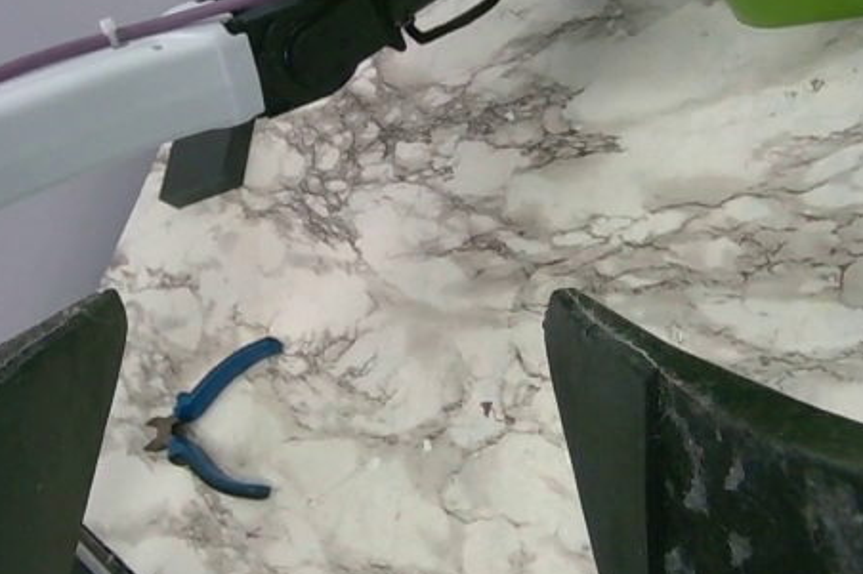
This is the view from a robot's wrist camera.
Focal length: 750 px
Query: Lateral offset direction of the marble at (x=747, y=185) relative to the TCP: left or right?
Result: right
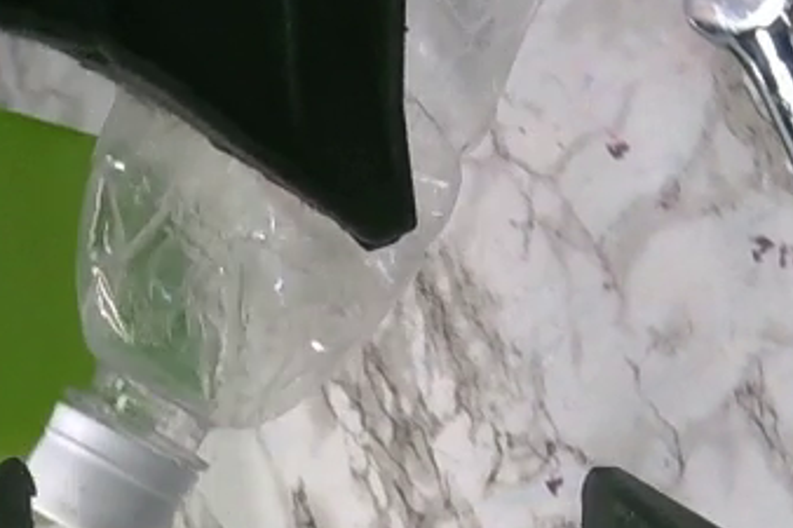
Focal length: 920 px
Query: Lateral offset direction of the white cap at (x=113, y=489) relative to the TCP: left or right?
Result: left
